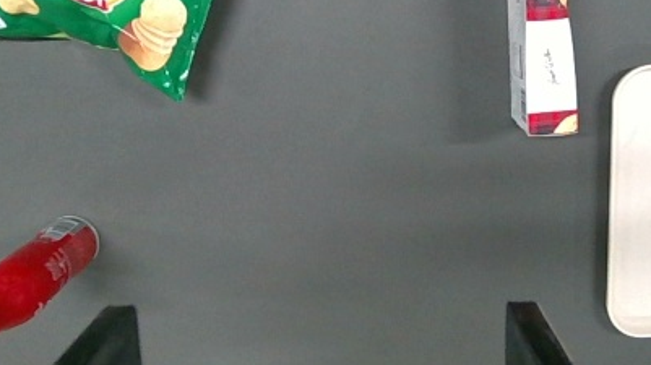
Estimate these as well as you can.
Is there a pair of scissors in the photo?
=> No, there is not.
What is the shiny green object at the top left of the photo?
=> It is a bag of packaged snacks.
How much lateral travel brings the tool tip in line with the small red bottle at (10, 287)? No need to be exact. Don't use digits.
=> twenty-five centimetres to the left
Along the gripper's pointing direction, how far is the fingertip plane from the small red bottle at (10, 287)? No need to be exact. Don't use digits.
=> twenty-eight centimetres
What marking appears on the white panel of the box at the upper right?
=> The white panel bears dark, handwriting-like script.
